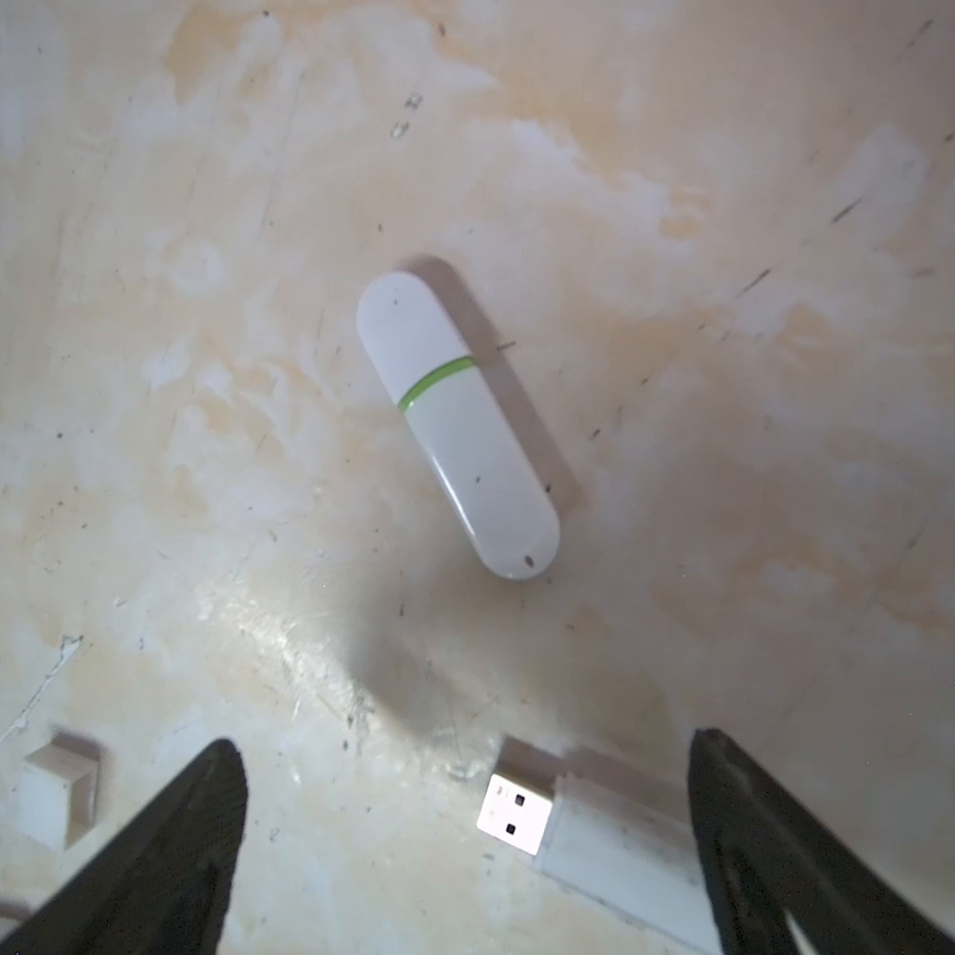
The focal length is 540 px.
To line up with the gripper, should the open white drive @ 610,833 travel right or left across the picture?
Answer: left
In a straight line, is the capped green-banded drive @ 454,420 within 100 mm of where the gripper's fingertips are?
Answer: yep
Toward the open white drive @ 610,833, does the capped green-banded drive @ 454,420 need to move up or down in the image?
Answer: down
